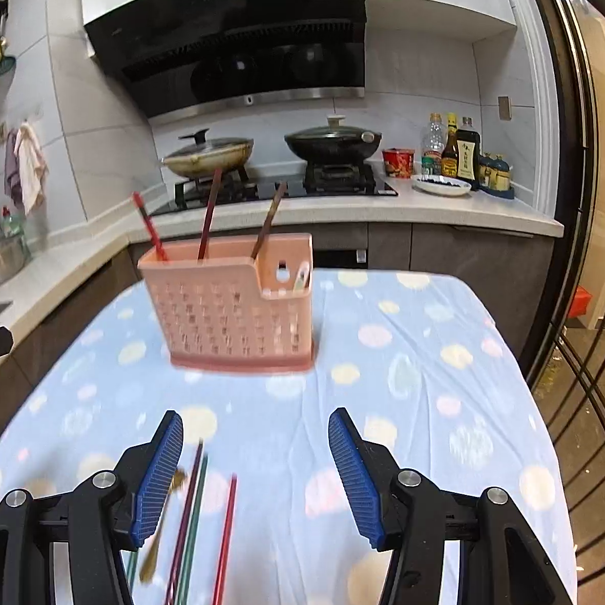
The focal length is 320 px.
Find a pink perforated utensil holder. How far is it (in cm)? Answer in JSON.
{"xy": [233, 315], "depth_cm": 33.6}
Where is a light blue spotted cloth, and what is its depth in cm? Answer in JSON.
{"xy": [397, 363], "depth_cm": 35.6}
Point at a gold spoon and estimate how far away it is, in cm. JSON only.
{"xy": [148, 570], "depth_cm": 20.2}
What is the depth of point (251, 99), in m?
0.985
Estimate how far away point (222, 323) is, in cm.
34.8
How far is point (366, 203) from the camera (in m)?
0.717
